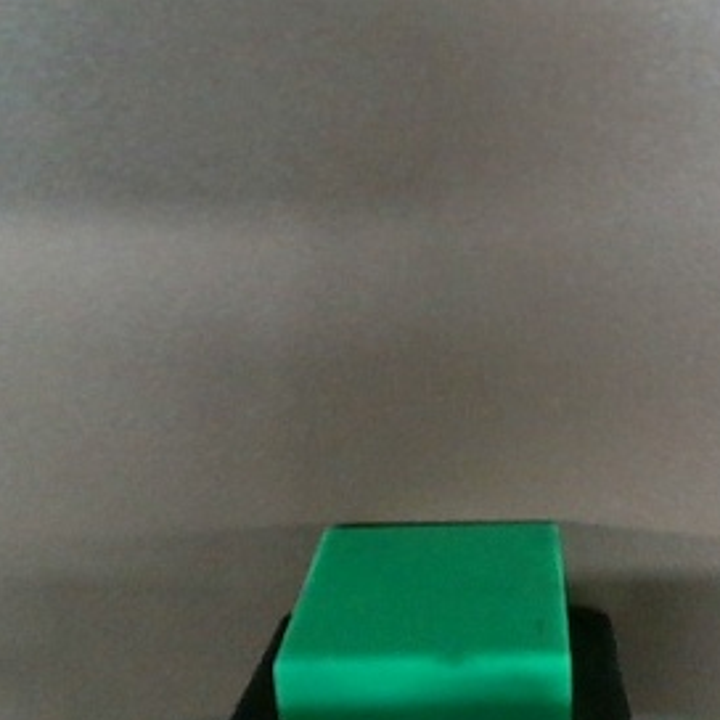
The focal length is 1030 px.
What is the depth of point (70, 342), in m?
0.144
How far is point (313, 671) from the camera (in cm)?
12.0
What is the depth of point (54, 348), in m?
0.144
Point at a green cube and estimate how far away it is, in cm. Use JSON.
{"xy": [427, 713], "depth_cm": 12.0}
